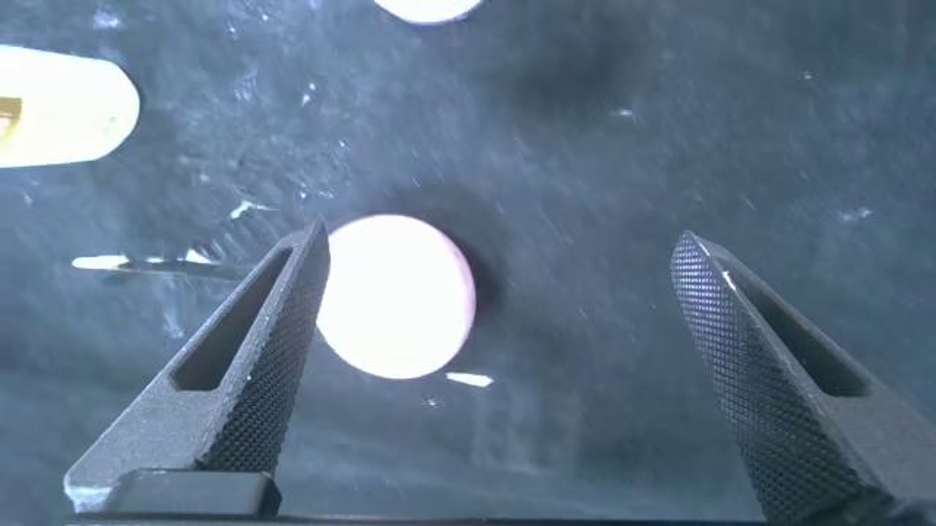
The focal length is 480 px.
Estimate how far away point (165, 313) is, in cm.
25.4
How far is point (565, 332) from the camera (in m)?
0.21
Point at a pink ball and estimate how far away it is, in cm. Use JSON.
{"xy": [398, 300], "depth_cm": 17.6}
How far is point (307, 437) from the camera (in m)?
0.26
